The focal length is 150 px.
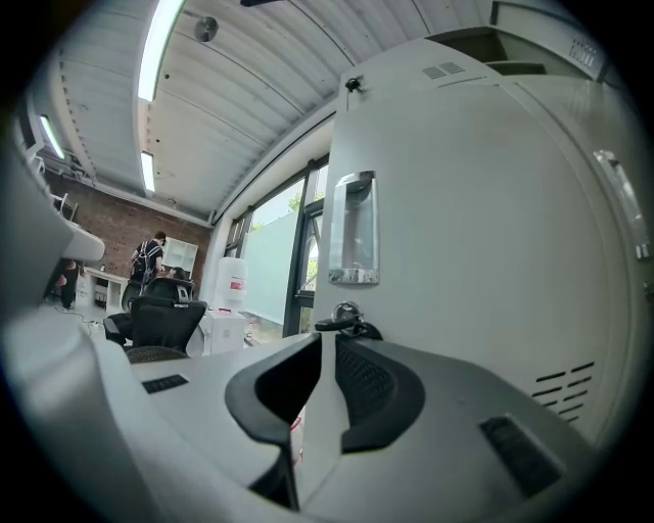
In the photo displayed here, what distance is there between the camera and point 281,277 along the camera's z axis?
164.2 cm

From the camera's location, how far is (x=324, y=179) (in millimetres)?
1570

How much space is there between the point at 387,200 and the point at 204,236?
4.855 meters

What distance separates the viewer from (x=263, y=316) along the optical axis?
68.28 inches

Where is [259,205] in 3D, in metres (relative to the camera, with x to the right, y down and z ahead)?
(-1.231, -0.968, 2.585)

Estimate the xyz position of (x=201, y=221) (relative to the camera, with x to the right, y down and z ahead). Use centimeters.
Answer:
(-331.9, -101.1, 338.1)

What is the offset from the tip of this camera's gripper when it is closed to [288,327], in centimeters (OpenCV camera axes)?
(-32.9, 54.3, 116.0)

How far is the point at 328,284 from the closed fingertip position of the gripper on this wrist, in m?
0.071

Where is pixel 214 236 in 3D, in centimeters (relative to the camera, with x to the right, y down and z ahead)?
(-281.8, -56.9, 334.0)

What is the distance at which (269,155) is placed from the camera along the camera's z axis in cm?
170.8

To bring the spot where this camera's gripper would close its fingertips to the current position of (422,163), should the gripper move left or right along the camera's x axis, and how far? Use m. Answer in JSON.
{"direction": "right", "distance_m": 0.115}

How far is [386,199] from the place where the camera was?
15.2 centimetres

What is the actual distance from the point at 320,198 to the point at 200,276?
397.9cm

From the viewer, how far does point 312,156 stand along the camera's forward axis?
160.5 cm

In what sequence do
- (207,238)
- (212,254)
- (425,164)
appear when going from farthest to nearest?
(207,238) > (212,254) > (425,164)

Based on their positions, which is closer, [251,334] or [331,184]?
[331,184]

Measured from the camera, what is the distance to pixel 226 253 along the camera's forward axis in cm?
316.4

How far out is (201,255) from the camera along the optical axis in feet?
11.424

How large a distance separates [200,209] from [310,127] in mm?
3847

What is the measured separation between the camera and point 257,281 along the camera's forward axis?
1995mm

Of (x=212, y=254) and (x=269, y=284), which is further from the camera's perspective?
(x=212, y=254)

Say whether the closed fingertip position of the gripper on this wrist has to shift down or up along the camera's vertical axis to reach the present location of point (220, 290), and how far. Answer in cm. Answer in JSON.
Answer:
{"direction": "down", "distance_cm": 21.4}

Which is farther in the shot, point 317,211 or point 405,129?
point 317,211

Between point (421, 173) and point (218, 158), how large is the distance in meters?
2.924

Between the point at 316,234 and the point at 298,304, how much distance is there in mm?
688

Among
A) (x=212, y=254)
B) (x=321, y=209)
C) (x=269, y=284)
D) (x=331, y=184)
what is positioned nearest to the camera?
(x=331, y=184)

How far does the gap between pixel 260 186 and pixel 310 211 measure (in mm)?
1309
